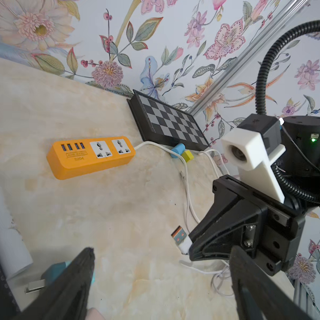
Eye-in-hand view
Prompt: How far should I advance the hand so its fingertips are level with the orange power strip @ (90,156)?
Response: 20.5 cm

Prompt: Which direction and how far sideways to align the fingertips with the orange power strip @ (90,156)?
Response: 12.2 cm to the left

